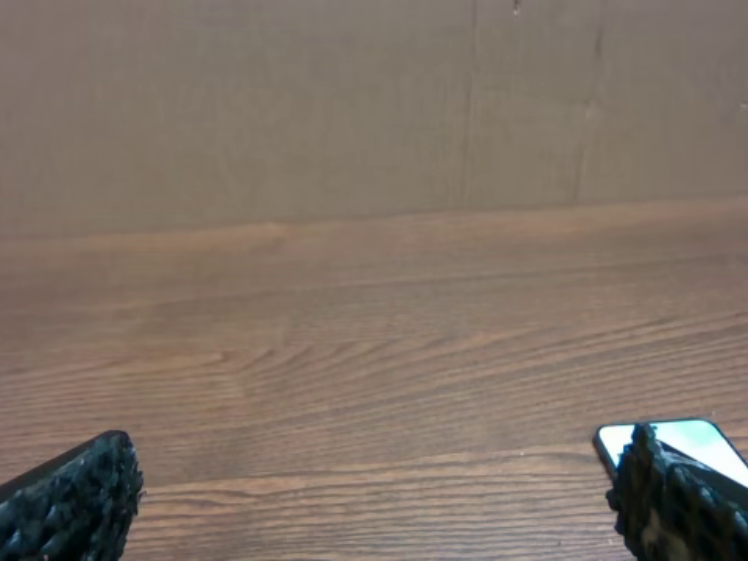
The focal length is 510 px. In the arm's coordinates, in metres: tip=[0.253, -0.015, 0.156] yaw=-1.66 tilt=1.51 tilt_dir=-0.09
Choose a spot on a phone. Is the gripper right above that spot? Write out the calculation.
Phone: at (692, 437)
Where the gripper would land: below the image
Offset right in the image ≈ 0.181 m
Offset up in the image ≈ 0.148 m
Image right, in the arm's axes = (cos(yaw), sin(yaw)) = (cos(-1.66), sin(-1.66)) = (-0.089, -0.996)
Image up, in the arm's axes = (-sin(yaw), cos(yaw)) = (0.996, -0.089)
Move = offset right * image right + offset up * image up = 0.181 * (-0.089, -0.996) + 0.148 * (0.996, -0.089) = (0.131, -0.193) m
Target = tip + move = (0.253, -0.015) + (0.131, -0.193) = (0.384, -0.208) m
Distance to move = sqrt(0.131^2 + (-0.193)^2) = 0.233 m
Lined up (within 0.02 m)? 0.233 >= 0.02, so no
